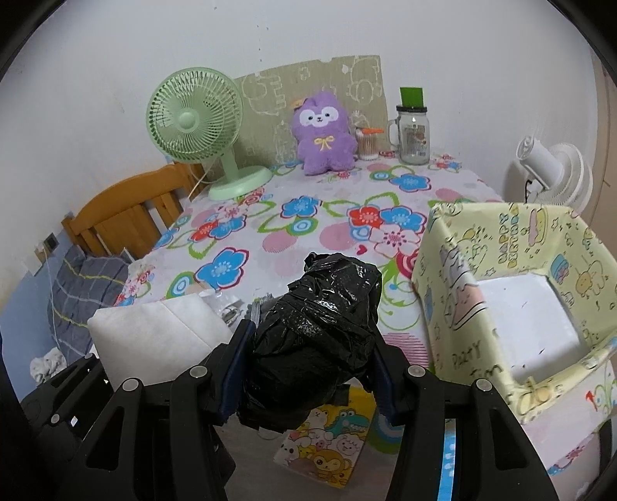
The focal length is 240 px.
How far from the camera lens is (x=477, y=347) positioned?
0.288 ft

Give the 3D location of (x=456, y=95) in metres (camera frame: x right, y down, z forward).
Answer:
(0.419, -0.450, 0.478)

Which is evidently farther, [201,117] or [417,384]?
[201,117]

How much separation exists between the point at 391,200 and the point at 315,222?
137 millimetres

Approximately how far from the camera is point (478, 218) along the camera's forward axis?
16.2 centimetres

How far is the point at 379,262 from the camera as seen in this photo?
10.80 inches

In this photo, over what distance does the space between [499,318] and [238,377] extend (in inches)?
8.97

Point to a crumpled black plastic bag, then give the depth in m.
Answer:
(320, 333), 0.088 m

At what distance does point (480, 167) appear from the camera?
0.596 m

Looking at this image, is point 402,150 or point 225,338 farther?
point 402,150

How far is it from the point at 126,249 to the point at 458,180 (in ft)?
3.901

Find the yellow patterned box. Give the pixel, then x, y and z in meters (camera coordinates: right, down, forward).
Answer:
(456,278), at (0.086, 0.015, 0.119)

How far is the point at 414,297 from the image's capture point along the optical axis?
0.224 metres

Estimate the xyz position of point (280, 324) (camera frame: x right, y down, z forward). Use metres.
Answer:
(-0.012, 0.030, 0.094)

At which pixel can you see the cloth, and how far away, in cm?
[154, 333], 10.6 cm

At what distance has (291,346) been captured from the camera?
0.288 ft

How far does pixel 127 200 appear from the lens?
69.7 centimetres

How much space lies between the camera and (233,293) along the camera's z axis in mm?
282

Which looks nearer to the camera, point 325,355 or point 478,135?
point 325,355

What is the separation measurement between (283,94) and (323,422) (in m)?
0.676

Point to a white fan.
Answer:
[549, 170]
